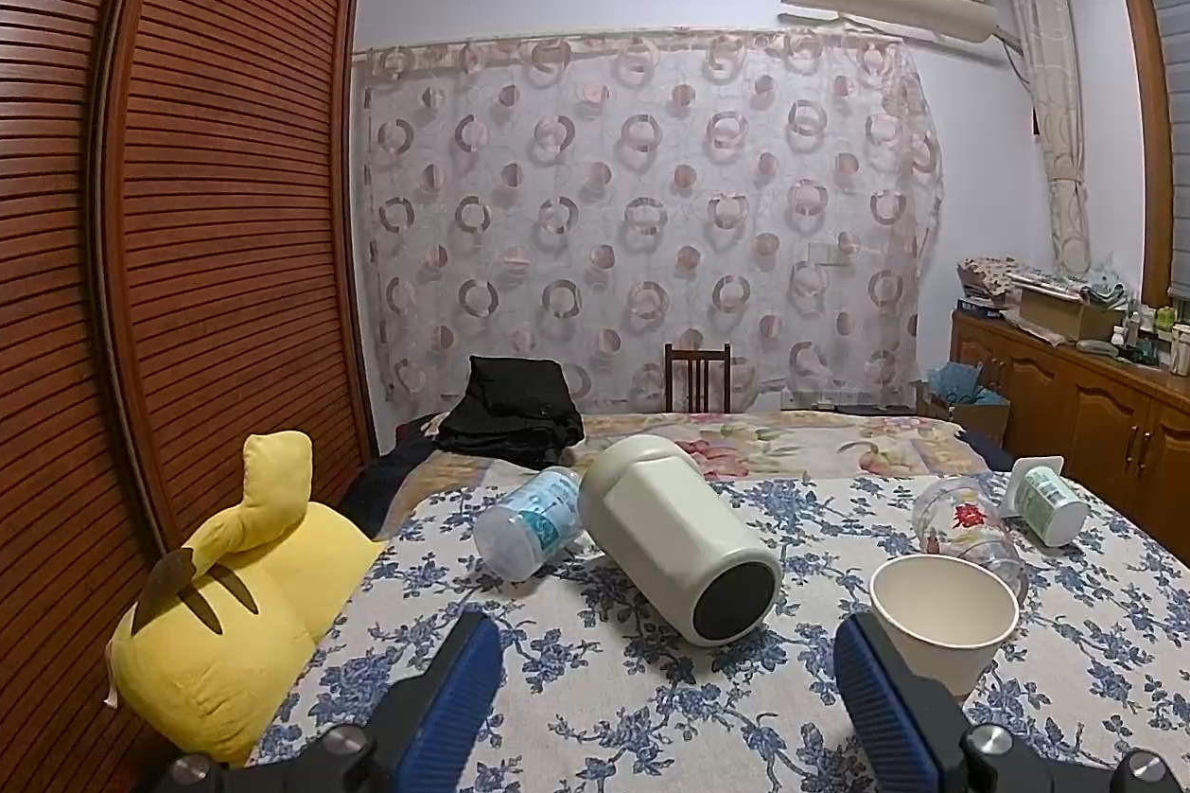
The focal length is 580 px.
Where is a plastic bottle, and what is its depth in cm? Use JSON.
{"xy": [528, 524], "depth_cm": 37.7}
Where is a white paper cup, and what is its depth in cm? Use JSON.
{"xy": [943, 622], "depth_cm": 24.7}
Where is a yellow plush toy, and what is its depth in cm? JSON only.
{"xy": [231, 609], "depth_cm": 47.6}
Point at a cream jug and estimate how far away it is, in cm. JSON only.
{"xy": [674, 548], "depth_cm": 31.7}
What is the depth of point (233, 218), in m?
0.70
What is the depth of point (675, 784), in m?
0.24
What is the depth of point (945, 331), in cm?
223.2
